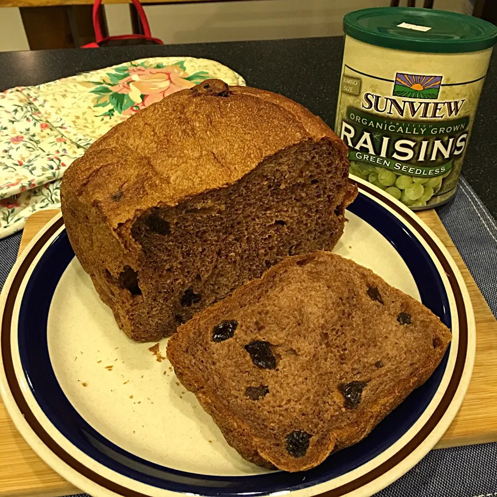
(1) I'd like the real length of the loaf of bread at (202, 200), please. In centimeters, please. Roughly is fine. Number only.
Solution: 15
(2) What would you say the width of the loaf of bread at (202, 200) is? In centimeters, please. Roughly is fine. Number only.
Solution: 11
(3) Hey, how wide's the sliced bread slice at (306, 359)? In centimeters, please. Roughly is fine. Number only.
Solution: 13
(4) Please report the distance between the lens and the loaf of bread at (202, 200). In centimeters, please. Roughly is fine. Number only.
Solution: 37
